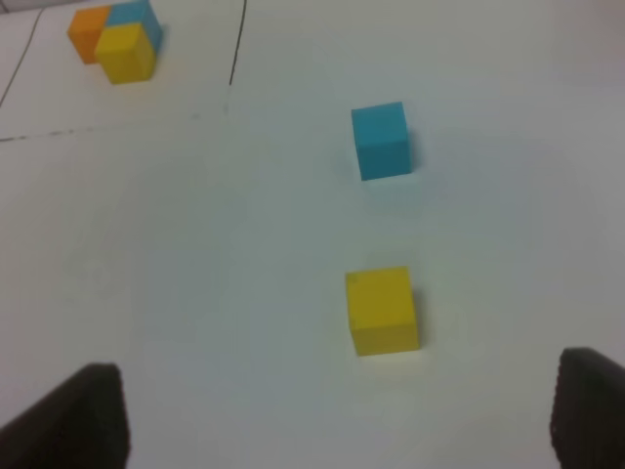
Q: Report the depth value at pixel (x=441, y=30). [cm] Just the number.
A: 54.8
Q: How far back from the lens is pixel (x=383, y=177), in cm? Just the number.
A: 44.9
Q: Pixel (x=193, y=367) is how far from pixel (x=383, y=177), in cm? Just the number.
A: 19.7
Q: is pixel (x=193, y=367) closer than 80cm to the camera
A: yes
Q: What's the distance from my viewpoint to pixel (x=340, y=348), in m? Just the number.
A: 0.369
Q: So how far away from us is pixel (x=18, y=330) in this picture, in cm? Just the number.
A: 41.9
